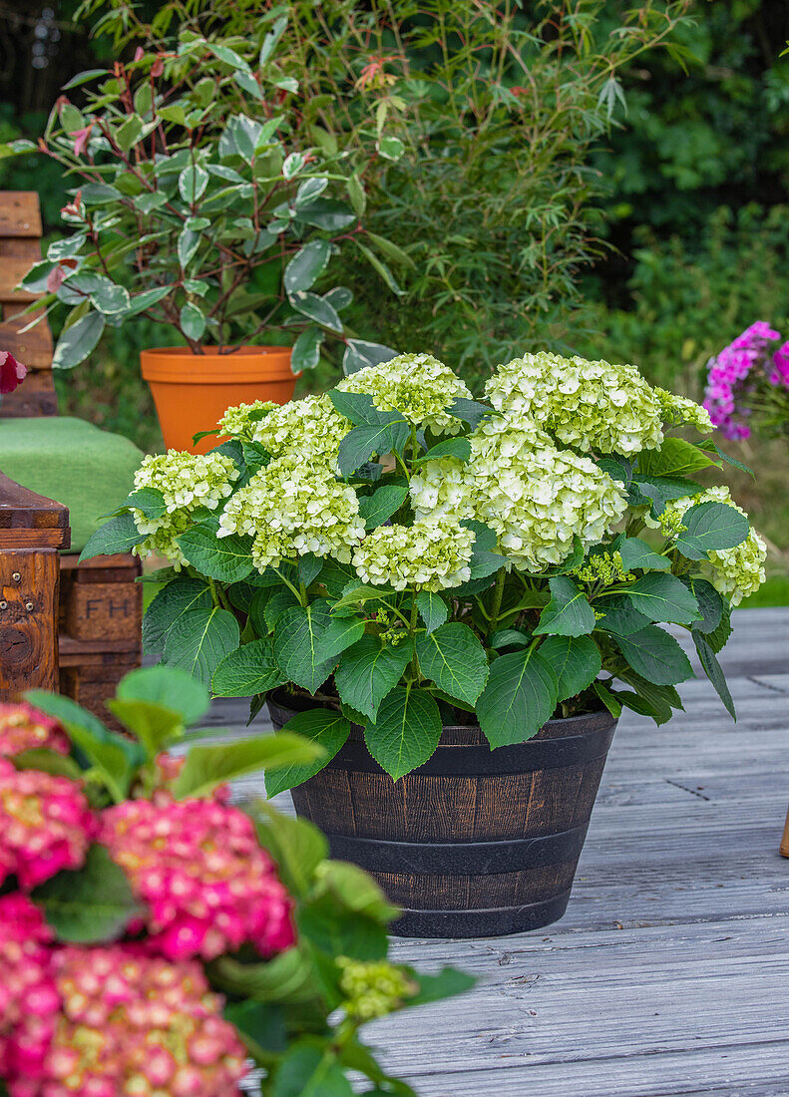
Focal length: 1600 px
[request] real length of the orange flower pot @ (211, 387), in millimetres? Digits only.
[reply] 238
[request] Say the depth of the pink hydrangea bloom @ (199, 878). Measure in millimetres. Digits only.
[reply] 1110
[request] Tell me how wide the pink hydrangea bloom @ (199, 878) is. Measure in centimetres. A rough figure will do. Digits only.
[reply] 16
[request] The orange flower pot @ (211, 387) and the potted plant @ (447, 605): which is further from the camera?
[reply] orange flower pot
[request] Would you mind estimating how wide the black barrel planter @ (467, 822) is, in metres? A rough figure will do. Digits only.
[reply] 0.33
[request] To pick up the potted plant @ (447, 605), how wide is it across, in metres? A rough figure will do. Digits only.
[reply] 0.74
